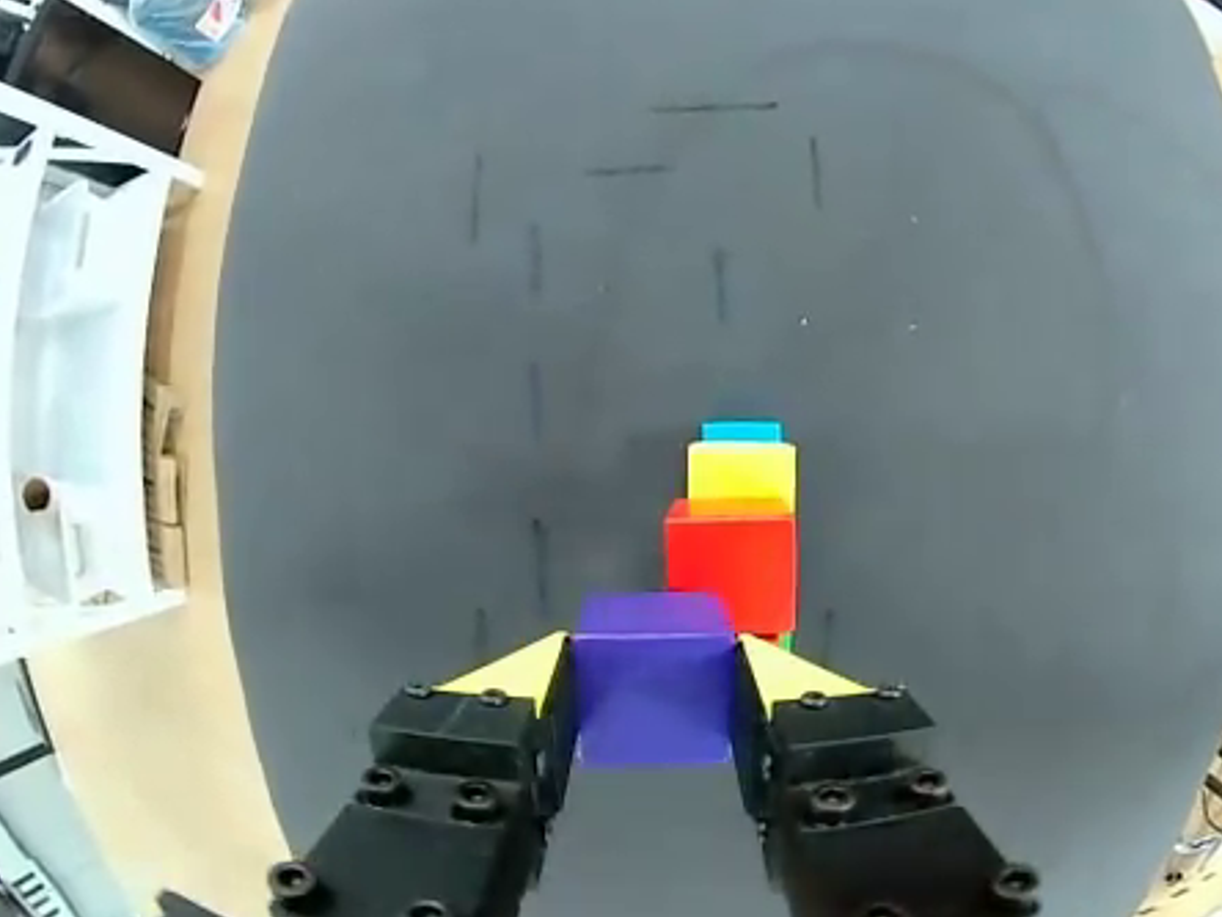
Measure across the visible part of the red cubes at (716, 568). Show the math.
Actual size ≈ 3.0 cm
Edges: (667, 568), (796, 568)
Apparent size = 796 − 667 = 129 px
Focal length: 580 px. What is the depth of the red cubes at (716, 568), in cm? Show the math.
Distance from the camera = focal length × actual size ÷ apparent size = 580 × 3.0 ÷ 129 = 13.5 cm
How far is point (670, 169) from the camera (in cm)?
25.0
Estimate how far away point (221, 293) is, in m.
0.278
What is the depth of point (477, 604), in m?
0.261
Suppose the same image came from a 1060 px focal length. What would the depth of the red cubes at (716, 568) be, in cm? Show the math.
Distance from the camera = focal length × actual size ÷ apparent size = 1060 × 3.0 ÷ 129 = 24.7 cm
